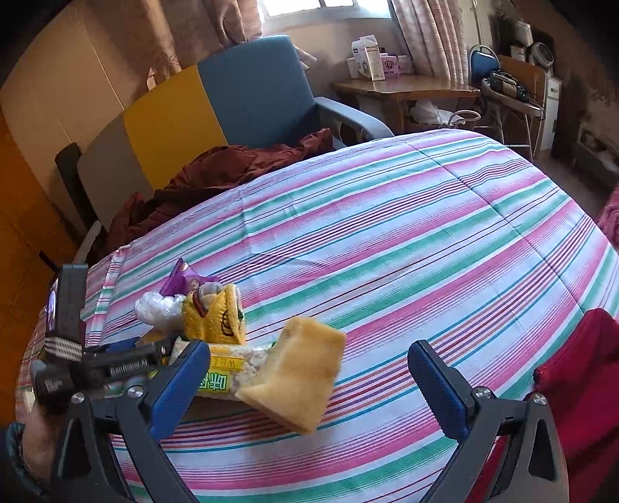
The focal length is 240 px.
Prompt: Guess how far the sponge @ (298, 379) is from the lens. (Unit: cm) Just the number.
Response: 13.9

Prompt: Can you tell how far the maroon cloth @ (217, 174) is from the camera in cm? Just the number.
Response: 49.2

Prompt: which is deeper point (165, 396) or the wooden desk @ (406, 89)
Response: wooden desk @ (406, 89)

